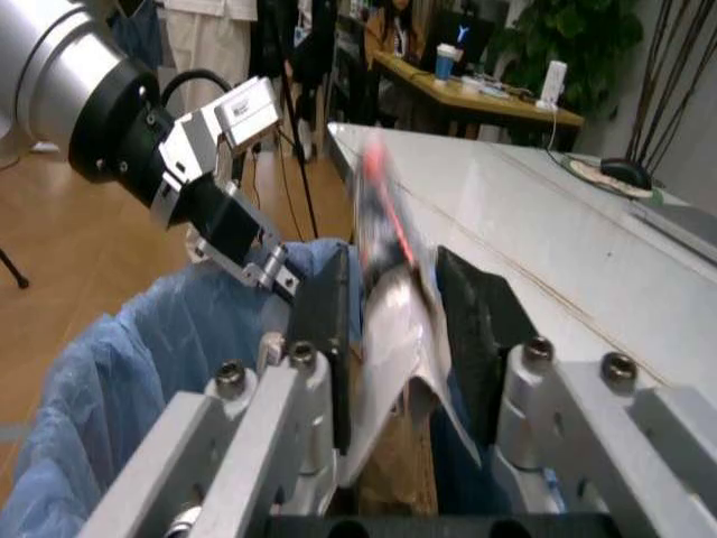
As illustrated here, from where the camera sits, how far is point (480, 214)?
0.53m

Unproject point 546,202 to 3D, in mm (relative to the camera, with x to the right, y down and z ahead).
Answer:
(332, -88, 628)

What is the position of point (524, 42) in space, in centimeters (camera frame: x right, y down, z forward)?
(116.5, -117.3, 247.9)

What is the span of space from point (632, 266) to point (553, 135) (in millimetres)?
1375

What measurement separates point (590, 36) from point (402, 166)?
2.34 m

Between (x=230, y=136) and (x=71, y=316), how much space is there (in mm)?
1338

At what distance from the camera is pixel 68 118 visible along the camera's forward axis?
0.22m

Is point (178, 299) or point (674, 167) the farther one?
point (674, 167)

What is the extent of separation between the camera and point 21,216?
62.28 inches

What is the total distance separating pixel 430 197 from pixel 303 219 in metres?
1.56

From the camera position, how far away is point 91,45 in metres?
0.22

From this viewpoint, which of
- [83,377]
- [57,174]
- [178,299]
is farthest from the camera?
[57,174]

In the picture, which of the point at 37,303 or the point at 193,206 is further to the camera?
the point at 37,303

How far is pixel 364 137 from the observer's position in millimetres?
716

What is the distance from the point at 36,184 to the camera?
1794 millimetres

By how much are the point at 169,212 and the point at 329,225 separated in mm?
1835

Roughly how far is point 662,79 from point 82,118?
9.295ft

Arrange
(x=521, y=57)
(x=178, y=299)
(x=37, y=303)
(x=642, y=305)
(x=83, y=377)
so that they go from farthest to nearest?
1. (x=521, y=57)
2. (x=37, y=303)
3. (x=642, y=305)
4. (x=178, y=299)
5. (x=83, y=377)

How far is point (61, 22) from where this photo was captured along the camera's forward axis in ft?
0.70

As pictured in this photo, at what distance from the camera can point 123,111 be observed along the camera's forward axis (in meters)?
0.23

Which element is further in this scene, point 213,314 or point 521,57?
point 521,57

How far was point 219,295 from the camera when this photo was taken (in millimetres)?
251

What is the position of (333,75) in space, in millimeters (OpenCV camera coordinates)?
(-181, -1198, 2986)
